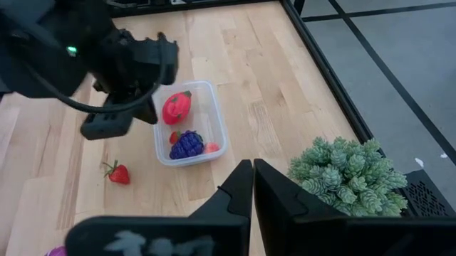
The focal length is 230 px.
**distance the small strawberry @ x=117, y=173 and the red fruit @ x=178, y=104
(Unit: millimetres) No need to be exact. Tell me briefly.**
Measured in 3D, the distance from the small strawberry @ x=117, y=173 to the red fruit @ x=178, y=104 is 163 millimeters.

**What's the actual width across the red fruit @ x=178, y=104 in millimetres? No need to be exact. Tell me briefly.**
The red fruit @ x=178, y=104 is roughly 52 millimeters across.

